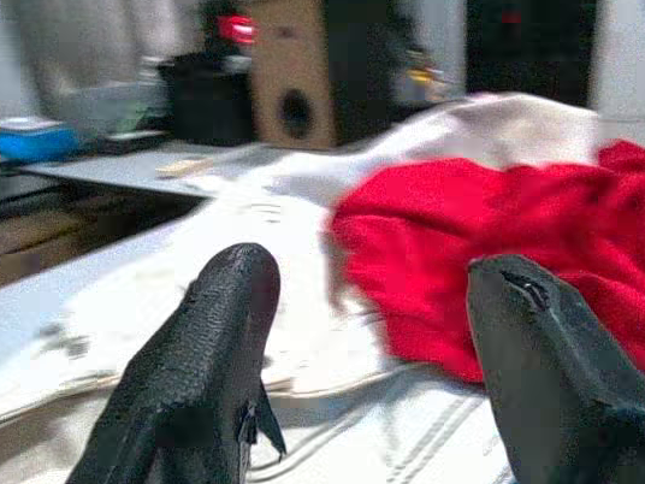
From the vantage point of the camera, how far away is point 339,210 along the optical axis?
333 mm

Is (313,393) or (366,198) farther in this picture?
(366,198)

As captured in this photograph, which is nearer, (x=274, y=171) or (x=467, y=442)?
(x=467, y=442)

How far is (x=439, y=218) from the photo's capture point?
0.953 ft

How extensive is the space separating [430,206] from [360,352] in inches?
4.16

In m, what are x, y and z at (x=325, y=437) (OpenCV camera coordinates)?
(0.001, 0.092, 0.233)

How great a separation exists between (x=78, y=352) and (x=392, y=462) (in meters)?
0.150

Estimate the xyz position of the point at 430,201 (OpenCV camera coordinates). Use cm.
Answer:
(6.7, -2.5, 30.5)

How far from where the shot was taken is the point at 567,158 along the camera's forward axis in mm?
408

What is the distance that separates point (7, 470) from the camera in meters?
0.202

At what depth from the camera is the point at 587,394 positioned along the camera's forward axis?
6.2cm

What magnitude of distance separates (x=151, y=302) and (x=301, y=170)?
6.20 inches

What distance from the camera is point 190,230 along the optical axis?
1.145 feet

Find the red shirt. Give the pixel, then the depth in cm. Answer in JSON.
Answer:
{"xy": [521, 223], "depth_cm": 22.1}

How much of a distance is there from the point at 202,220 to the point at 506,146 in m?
0.251

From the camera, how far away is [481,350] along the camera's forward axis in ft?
0.317

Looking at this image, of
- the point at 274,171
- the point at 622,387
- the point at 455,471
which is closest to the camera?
the point at 622,387

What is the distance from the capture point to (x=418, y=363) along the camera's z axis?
0.228 meters
